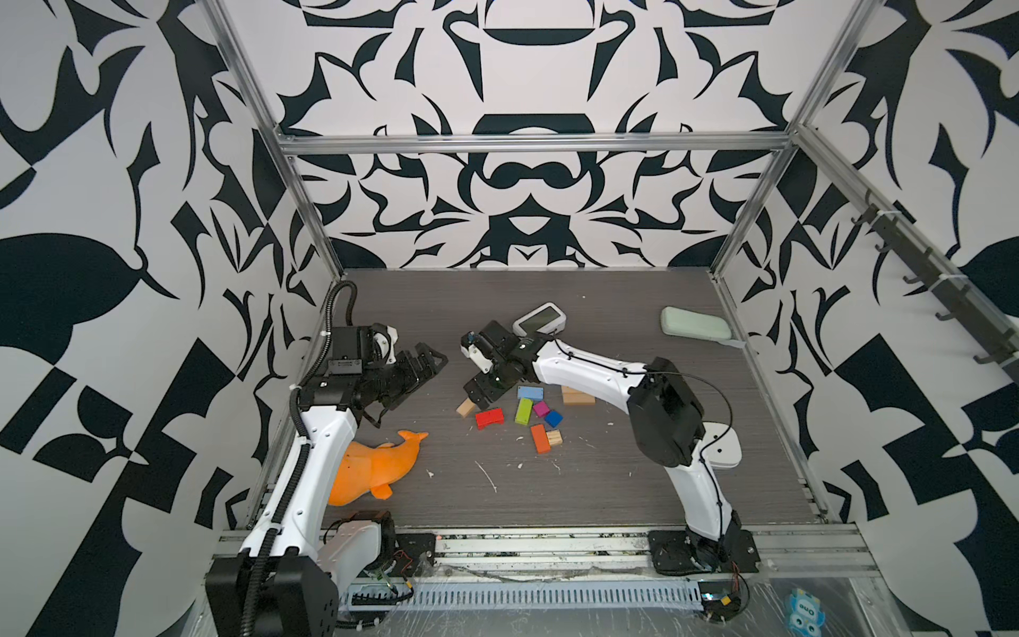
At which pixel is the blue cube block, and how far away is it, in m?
(553, 418), 0.930 m
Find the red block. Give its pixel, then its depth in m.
(488, 418), 0.904 m
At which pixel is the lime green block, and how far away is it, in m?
(524, 410), 0.932 m
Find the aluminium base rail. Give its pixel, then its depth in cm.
(577, 554), 76.6 cm
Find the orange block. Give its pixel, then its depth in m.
(542, 445), 0.882 m
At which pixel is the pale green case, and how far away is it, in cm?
(675, 321), 108.7 cm
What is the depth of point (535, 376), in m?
0.675
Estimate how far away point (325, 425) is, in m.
0.504
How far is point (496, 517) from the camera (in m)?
0.802
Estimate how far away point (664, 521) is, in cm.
79.6
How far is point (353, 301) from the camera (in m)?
0.690
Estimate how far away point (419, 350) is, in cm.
72.1
